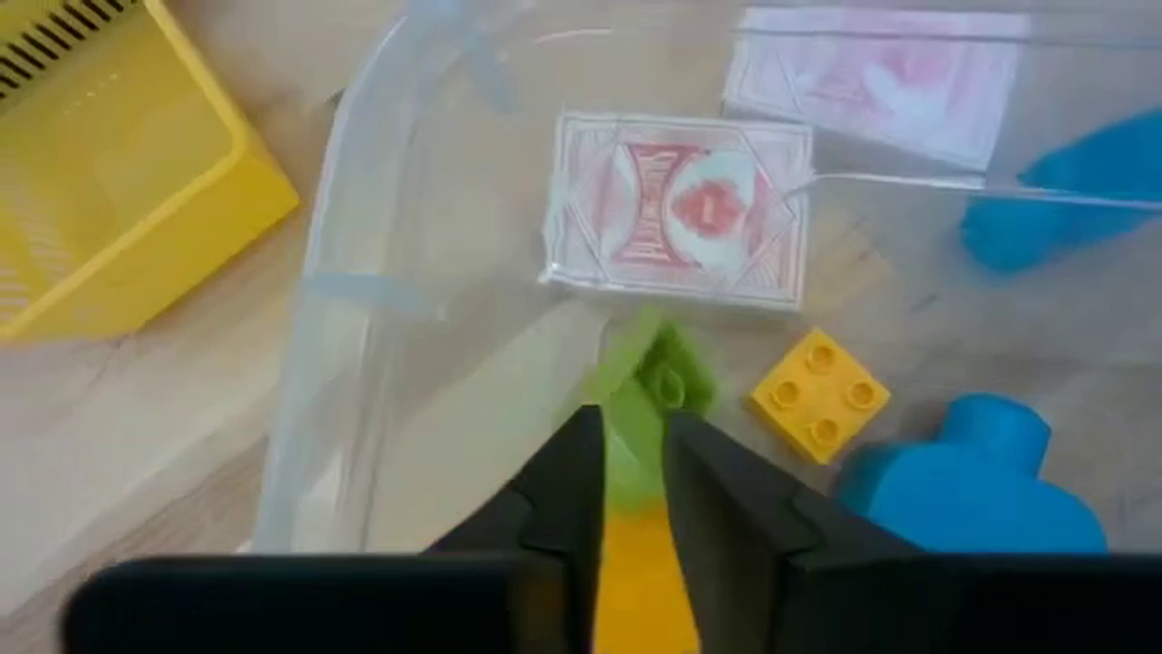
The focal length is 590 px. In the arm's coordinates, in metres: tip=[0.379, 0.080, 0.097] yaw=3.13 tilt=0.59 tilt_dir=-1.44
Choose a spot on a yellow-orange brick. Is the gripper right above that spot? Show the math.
Yellow-orange brick: at (817, 398)
Where the gripper would land: (642, 453)
Error right in the image ≈ 0.057 m
Error up in the image ≈ 0.016 m
Image right, in the arm's axes = (cos(yaw), sin(yaw)) = (cos(3.13), sin(3.13)) = (-1.000, 0.012)
Image up, in the arm's axes = (-sin(yaw), cos(yaw)) = (-0.012, -1.000)
Move = error right × image right + error up × image up = 0.057 × (-1.000, 0.012) + 0.016 × (-0.012, -1.000) = (-0.057, -0.015) m
New position = tip + move = (0.379, 0.080) + (-0.057, -0.015) = (0.322, 0.065) m
Length of the move = √((-0.057)² + (-0.015)²) = 0.059 m
Lined up (within 0.02 m)? 0.059 ≥ 0.02, so no
